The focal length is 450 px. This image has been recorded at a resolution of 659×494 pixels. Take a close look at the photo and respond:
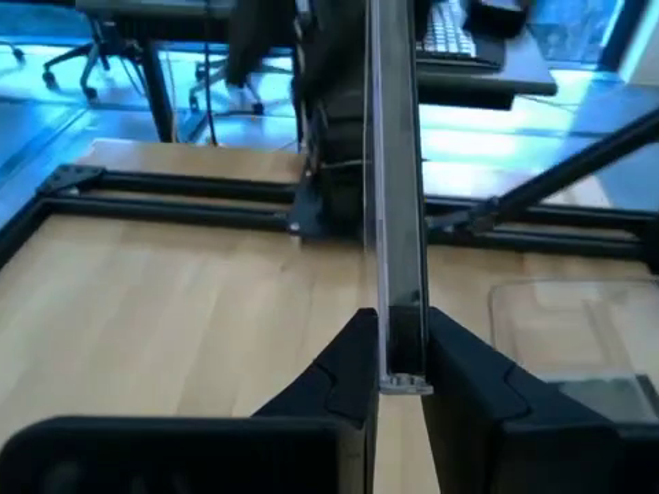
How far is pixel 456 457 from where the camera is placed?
6.8 centimetres

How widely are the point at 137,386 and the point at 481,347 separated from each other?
380 millimetres

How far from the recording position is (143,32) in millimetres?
764

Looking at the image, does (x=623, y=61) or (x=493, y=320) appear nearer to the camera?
(x=493, y=320)

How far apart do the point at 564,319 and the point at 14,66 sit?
3.708 meters

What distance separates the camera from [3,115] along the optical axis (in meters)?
2.581

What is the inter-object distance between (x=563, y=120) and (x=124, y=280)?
2598 millimetres

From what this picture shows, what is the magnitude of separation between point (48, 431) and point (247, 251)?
48.3 centimetres

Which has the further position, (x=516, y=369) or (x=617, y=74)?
(x=617, y=74)

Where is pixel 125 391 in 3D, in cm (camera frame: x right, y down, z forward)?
(-17.6, 12.5, 38.6)

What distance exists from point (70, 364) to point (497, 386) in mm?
436

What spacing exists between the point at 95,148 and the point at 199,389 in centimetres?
42.8

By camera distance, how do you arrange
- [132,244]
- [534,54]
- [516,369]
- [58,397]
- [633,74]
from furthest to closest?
[633,74]
[534,54]
[132,244]
[58,397]
[516,369]

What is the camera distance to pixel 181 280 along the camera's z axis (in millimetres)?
480

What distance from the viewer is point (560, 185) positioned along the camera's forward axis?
454mm

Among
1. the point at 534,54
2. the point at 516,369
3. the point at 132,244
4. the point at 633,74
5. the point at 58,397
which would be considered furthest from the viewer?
the point at 633,74

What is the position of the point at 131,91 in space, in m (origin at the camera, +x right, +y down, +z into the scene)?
(-1.251, -0.983, 2.839)

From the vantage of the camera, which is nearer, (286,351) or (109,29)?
(286,351)

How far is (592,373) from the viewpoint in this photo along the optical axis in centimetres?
39.7

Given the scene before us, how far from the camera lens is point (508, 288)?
0.475m

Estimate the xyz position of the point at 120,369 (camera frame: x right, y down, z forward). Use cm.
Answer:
(-18.8, 11.1, 40.2)

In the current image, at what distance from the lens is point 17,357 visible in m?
0.410

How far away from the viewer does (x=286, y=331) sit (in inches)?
17.08
